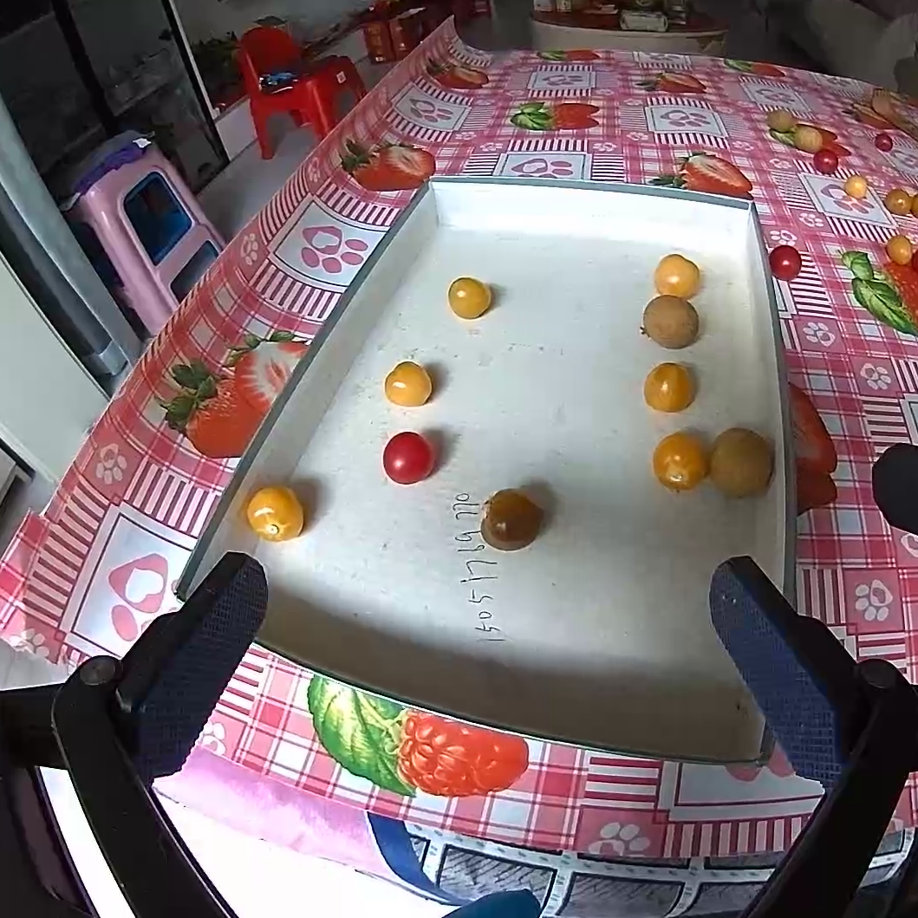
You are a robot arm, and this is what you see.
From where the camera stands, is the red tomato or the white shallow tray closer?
The red tomato
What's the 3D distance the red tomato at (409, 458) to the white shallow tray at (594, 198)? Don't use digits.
Twenty centimetres
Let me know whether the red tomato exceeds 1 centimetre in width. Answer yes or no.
Yes
